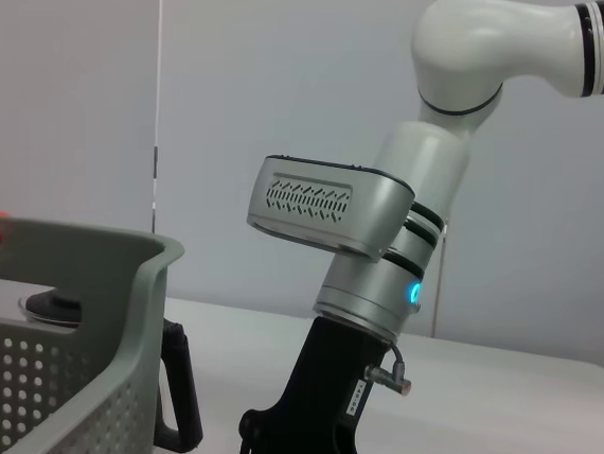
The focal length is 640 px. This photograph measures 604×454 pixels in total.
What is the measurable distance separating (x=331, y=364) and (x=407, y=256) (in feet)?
0.250

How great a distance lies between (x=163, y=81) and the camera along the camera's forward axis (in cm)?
82.8

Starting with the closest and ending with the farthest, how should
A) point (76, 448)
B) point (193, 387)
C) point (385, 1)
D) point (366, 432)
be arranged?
point (76, 448)
point (193, 387)
point (366, 432)
point (385, 1)

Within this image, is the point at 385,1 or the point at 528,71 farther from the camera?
the point at 385,1

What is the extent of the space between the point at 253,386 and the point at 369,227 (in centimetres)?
31.4

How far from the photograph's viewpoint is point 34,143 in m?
0.869

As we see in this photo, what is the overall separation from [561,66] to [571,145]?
405 mm

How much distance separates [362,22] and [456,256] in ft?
0.999

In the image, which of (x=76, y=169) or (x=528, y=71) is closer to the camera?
(x=528, y=71)

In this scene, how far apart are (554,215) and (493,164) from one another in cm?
9.3

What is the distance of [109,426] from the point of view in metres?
0.260

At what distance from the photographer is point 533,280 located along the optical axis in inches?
31.22

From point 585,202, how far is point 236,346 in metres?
0.436

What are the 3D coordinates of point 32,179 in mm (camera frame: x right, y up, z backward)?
(-368, 64, -878)

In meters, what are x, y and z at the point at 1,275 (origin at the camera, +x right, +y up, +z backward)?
(-0.171, -0.027, -0.365)

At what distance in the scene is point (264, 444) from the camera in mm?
372

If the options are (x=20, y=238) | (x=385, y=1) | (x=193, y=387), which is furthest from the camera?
(x=385, y=1)

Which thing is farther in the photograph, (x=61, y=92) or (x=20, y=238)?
(x=61, y=92)

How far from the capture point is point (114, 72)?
0.835 metres

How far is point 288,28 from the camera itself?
793mm

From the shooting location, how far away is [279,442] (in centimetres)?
37.0

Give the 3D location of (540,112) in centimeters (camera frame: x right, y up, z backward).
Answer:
(27.6, 13.2, -76.2)

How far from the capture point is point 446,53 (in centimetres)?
39.0
